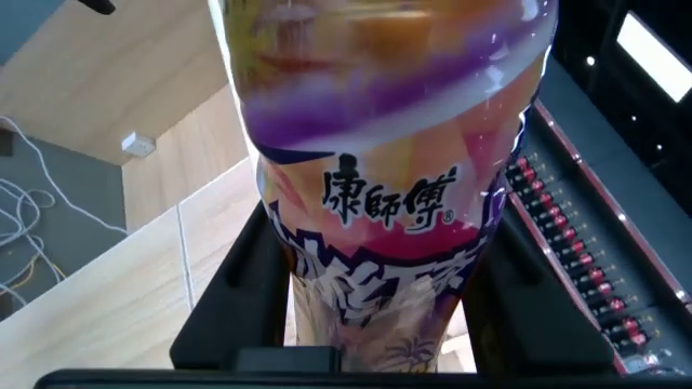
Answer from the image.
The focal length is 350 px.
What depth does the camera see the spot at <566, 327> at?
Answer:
67 mm.
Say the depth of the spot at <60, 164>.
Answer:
1276 mm.
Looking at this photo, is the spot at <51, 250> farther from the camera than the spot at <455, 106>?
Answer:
Yes.
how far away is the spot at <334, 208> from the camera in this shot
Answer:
68 mm.
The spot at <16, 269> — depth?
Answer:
1005 mm.
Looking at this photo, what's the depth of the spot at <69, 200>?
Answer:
1231 mm.
